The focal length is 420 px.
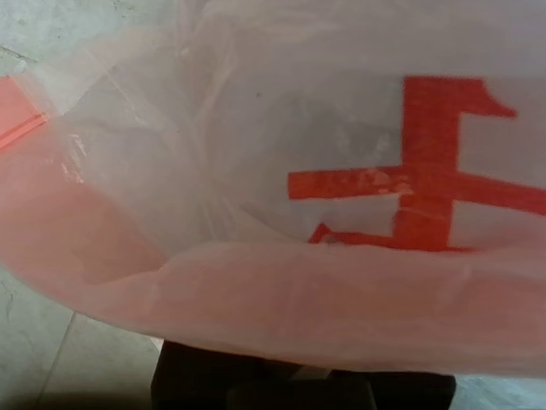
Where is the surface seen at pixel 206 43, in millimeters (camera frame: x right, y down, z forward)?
(-41, -98, 254)

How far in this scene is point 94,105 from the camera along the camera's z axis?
0.283 m

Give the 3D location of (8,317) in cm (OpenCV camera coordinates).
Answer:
(-30.3, 12.8, 45.8)

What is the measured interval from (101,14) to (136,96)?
2.62 inches

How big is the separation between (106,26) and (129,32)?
27 millimetres

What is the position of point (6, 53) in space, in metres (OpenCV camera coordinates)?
(-0.198, -0.112, 0.294)

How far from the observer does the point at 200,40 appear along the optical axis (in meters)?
0.259

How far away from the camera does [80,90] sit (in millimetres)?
279

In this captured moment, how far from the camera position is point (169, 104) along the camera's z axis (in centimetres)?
28.0

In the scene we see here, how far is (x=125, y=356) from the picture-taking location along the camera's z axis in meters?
0.499

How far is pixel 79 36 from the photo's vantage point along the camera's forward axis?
292 millimetres

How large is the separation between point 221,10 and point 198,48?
1.04 inches

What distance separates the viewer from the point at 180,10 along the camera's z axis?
267 millimetres

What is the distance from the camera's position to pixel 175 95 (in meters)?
0.277

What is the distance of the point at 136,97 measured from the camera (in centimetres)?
28.1
